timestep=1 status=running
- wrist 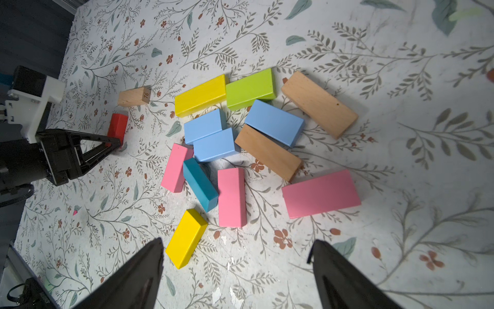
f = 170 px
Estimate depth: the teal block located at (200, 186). Depth: 0.199m.
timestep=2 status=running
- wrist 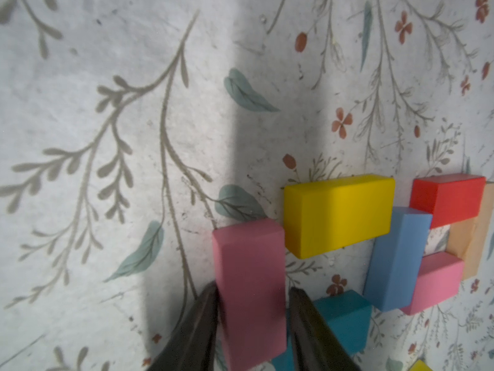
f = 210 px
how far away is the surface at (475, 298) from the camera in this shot The camera is 0.215m from the surface at (475, 298).
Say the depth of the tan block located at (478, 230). Roughly 0.157m from the viewpoint.
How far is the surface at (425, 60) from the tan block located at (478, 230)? It comes to 0.134m.
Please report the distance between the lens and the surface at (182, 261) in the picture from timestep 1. About 0.212m from the camera.
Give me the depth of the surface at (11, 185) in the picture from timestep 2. Maybe 0.065m.
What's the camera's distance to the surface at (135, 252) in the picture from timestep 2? The surface at (135, 252) in the picture from timestep 2 sits about 0.082m away.
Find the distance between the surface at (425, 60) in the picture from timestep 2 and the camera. Roughly 0.120m from the viewpoint.
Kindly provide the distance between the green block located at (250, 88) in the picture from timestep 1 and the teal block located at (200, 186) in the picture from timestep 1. It comes to 0.122m.
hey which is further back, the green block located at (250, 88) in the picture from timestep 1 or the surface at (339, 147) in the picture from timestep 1 The green block located at (250, 88) in the picture from timestep 1 is deeper.
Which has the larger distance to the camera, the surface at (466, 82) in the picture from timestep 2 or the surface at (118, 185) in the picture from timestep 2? The surface at (466, 82) in the picture from timestep 2 lies farther out.
